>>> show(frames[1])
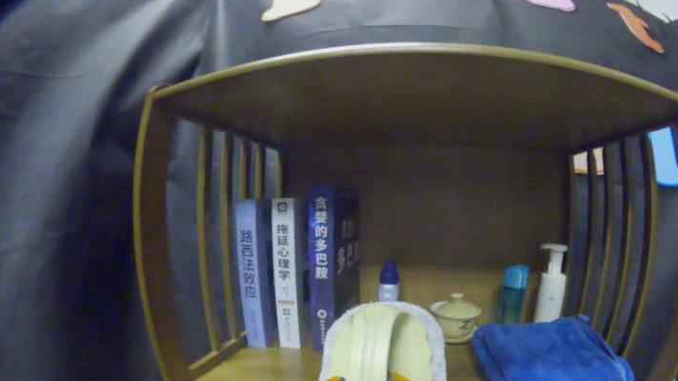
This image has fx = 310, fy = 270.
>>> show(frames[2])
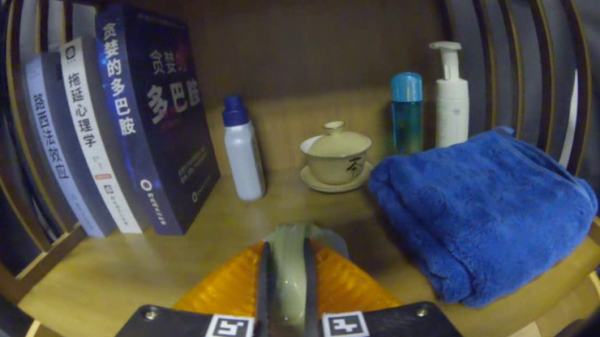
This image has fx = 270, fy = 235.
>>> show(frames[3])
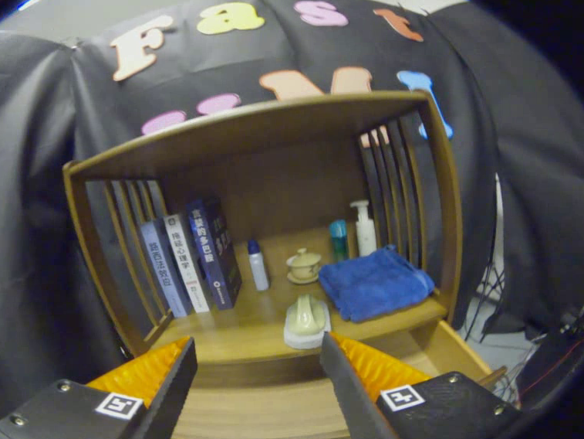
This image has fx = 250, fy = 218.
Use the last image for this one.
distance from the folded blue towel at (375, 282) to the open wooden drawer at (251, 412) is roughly 0.336 m
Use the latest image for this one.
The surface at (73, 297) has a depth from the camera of 0.495 m.
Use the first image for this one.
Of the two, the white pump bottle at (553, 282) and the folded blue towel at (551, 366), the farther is the white pump bottle.
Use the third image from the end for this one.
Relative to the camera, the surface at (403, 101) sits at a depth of 0.341 m.
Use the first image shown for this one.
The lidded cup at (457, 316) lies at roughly 0.393 m from the camera.
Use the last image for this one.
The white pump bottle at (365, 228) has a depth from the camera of 0.580 m.
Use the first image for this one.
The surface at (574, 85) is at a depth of 0.211 m.
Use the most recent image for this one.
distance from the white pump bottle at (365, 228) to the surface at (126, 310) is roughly 0.530 m
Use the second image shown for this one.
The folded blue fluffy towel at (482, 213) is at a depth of 0.145 m.
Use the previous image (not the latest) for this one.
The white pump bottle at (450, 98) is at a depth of 0.276 m.
